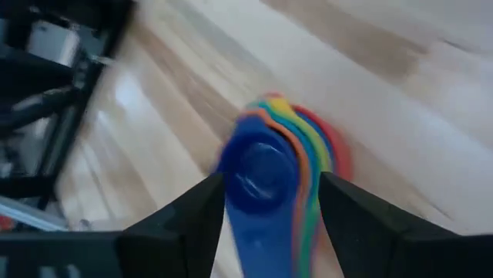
the dark blue cup seen at (258, 177) forward offset from the gripper tips along the tool axis: 4.2 centimetres
the dark blue cup seen at (258, 177) horizontal offset from tool tip: 0.5 centimetres left
